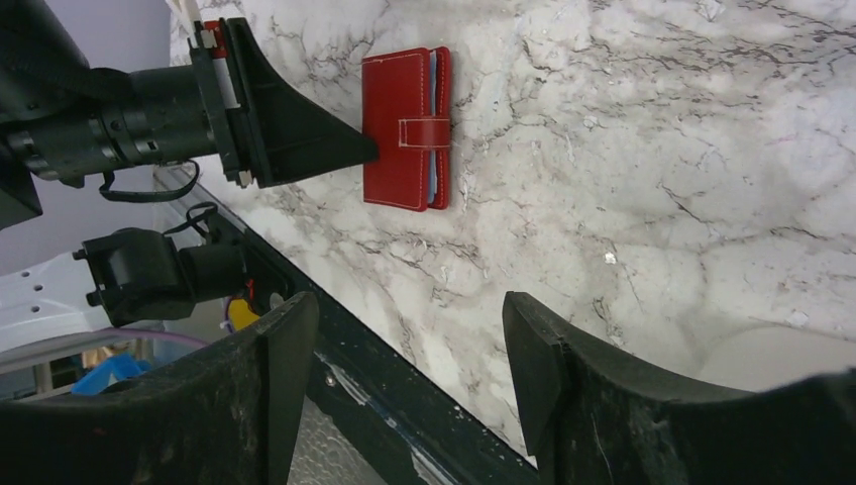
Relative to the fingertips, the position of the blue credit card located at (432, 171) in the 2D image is higher.
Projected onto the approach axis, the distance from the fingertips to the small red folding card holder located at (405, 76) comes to 0.186 metres.
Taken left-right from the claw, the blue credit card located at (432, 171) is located 0.009 metres to the right.
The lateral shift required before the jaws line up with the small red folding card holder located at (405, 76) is 0.008 metres to the left.
